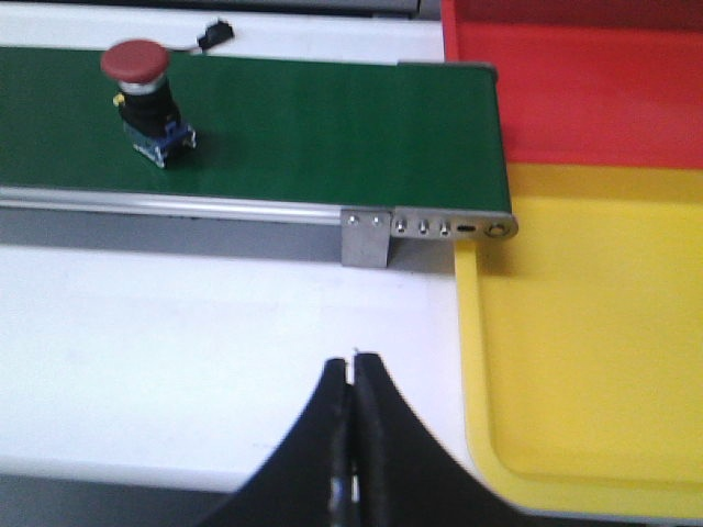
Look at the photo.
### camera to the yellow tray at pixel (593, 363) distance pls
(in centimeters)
35.3 cm or so.

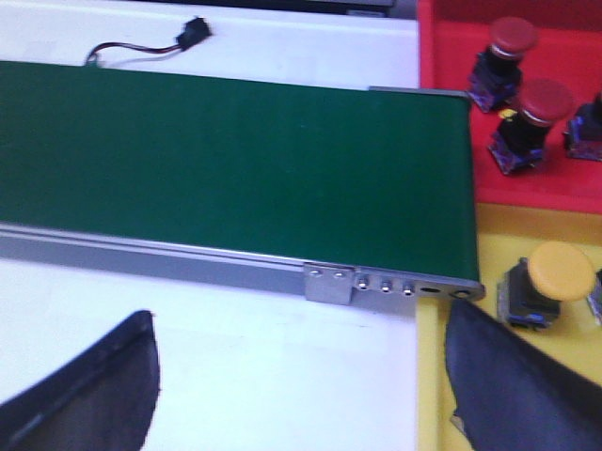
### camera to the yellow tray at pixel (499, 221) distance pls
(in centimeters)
36.6 cm or so.

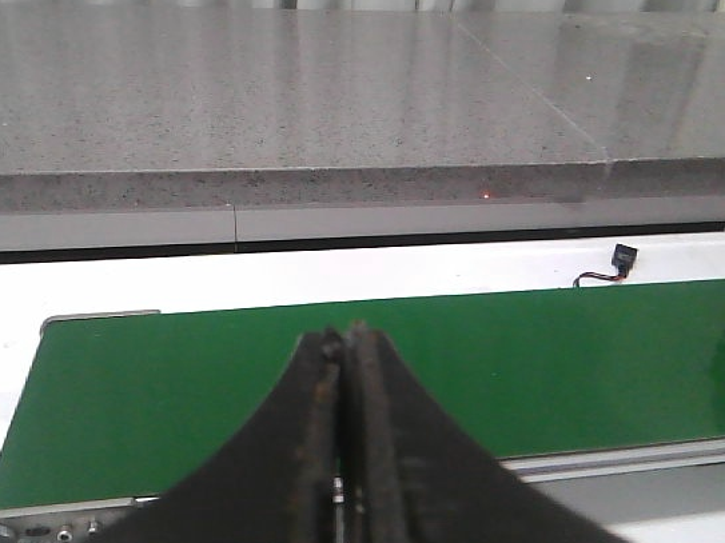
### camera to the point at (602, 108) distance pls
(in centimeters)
77.8 cm or so.

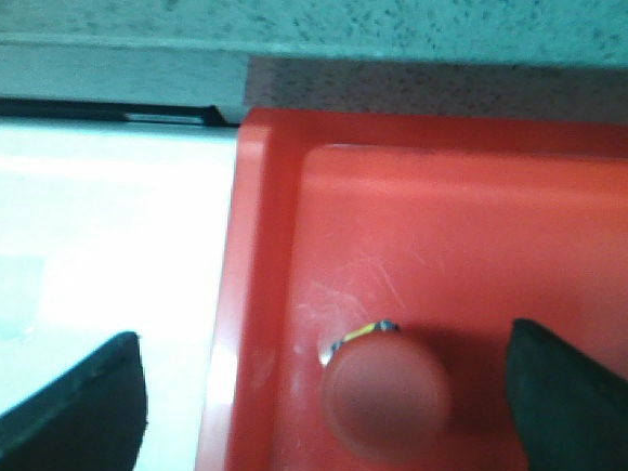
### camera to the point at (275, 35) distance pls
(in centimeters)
16.2 cm or so.

